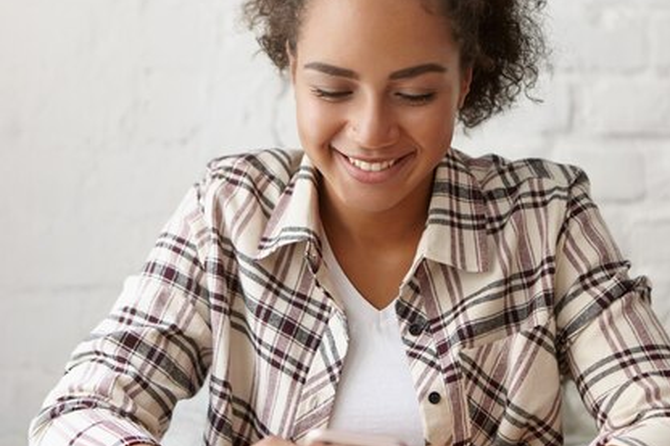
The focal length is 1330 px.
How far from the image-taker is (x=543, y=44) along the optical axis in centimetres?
172

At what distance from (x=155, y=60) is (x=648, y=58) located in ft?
2.49

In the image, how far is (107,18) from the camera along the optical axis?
2043 mm

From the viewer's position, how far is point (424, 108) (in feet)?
4.55

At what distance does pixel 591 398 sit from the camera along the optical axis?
4.70ft

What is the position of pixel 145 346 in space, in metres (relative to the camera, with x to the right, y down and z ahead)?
(-0.20, 0.13, 1.43)

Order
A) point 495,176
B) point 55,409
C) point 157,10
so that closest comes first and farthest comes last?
point 55,409 → point 495,176 → point 157,10

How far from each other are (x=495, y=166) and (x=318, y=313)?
0.30m

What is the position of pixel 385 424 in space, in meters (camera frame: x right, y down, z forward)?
(0.06, 0.22, 1.45)

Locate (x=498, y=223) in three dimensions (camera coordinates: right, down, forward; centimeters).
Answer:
(19, 0, 154)

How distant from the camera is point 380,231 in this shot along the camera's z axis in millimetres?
1562

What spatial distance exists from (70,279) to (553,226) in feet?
2.82

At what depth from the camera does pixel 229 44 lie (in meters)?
2.04

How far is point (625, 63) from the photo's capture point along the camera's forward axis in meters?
2.03

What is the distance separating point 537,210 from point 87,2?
859 mm

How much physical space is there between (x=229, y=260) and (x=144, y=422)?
22cm

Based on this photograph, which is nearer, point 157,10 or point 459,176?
point 459,176

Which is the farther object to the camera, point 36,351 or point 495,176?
point 36,351

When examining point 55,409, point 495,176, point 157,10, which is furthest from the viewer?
point 157,10

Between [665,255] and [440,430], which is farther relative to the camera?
[665,255]

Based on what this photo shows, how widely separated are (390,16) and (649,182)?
0.81 meters

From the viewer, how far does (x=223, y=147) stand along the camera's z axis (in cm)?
205

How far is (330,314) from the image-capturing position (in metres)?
1.48
